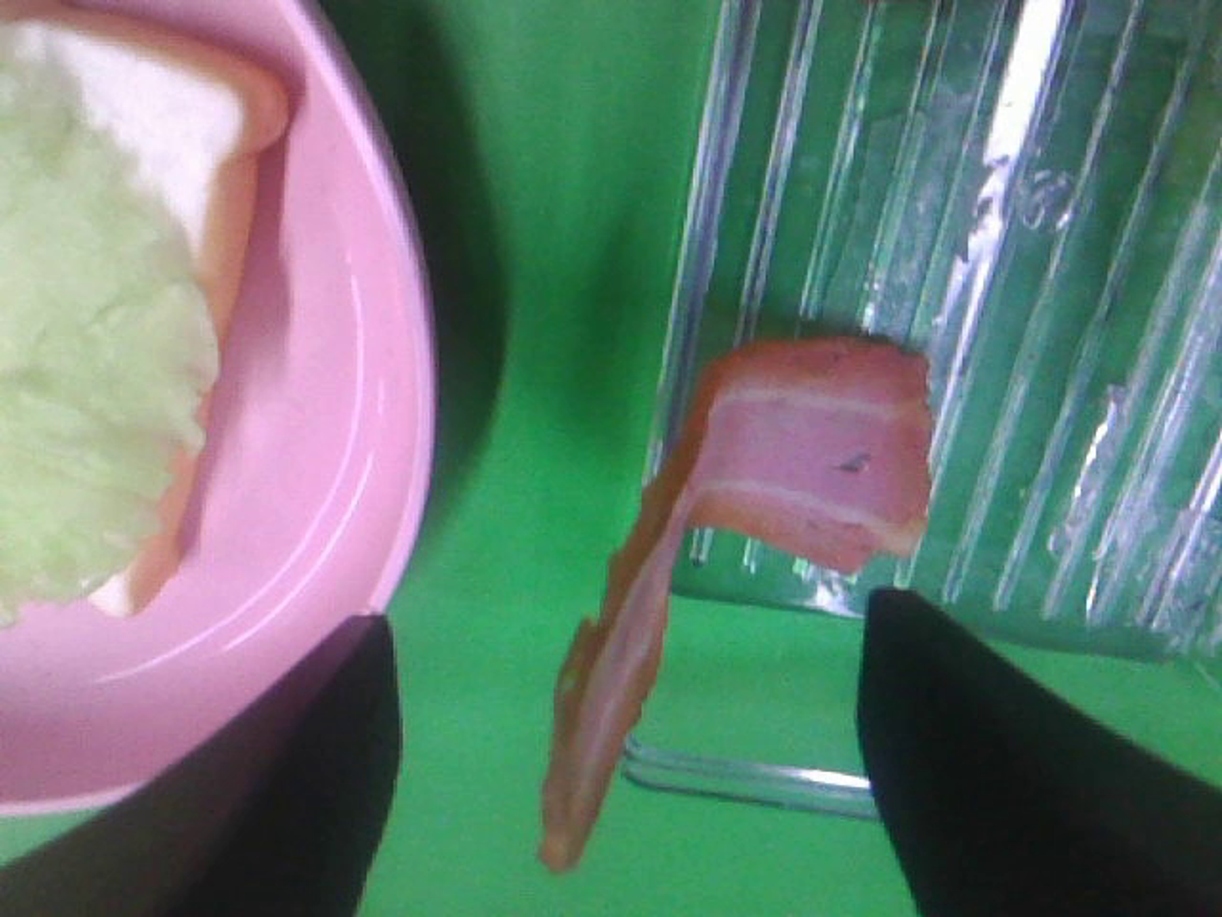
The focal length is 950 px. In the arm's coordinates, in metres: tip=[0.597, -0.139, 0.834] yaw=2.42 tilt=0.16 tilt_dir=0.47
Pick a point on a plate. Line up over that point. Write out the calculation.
Plate: pixel (298, 533)
Spot straight below the gripper: (611, 671)
Error right in the picture ≈ -0.069 m
Error up in the picture ≈ -0.035 m, ignoring height (the point only appears above the landing spot because of the viewpoint)
Picture right, in the arm's axes = (cos(yaw), sin(yaw)) = (cos(2.42), sin(2.42)) = (-0.751, 0.661)
Picture up, in the arm's axes = (-sin(yaw), cos(yaw)) = (-0.661, -0.751)
Move = error right × picture right + error up × picture up = -0.069 × (-0.751, 0.661) + (-0.035) × (-0.661, -0.751) = (0.075, -0.019) m
Goal = tip + move = (0.597, -0.139) + (0.075, -0.019) = (0.672, -0.158) m
Distance to move = √(0.075² + (-0.019)²) = 0.077 m
Lined up before the move (within 0.02 m)? 0.077 ≥ 0.02, so no
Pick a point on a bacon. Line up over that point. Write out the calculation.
Bacon: pixel (799, 453)
Spot straight below the gripper: (611, 671)
Error right in the picture ≈ 0.035 m
Error up in the picture ≈ -0.013 m, ignoring height (the point only appears above the landing spot because of the viewpoint)
Picture right, in the arm's axes = (cos(yaw), sin(yaw)) = (cos(2.42), sin(2.42)) = (-0.751, 0.661)
Picture up, in the arm's axes = (-sin(yaw), cos(yaw)) = (-0.661, -0.751)
Move = error right × picture right + error up × picture up = 0.035 × (-0.751, 0.661) + (-0.013) × (-0.661, -0.751) = (-0.018, 0.033) m
Goal = tip + move = (0.597, -0.139) + (-0.018, 0.033) = (0.579, -0.106) m
Distance to move = √((-0.018)² + 0.033²) = 0.038 m
Lined up before the move (within 0.02 m)? 0.038 ≥ 0.02, so no
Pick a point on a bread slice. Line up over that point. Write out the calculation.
Bread slice: pixel (193, 113)
Spot straight below the gripper: (611, 671)
Error right in the picture ≈ -0.070 m
Error up in the picture ≈ 0.053 m
Picture right, in the arm's axes = (cos(yaw), sin(yaw)) = (cos(2.42), sin(2.42)) = (-0.751, 0.661)
Picture up, in the arm's axes = (-sin(yaw), cos(yaw)) = (-0.661, -0.751)
Move = error right × picture right + error up × picture up = -0.070 × (-0.751, 0.661) + 0.053 × (-0.661, -0.751) = (0.018, -0.086) m
Goal = tip + move = (0.597, -0.139) + (0.018, -0.086) = (0.615, -0.225) m
Distance to move = √(0.018² + (-0.086)²) = 0.088 m
Lined up before the move (within 0.02 m)? 0.088 ≥ 0.02, so no
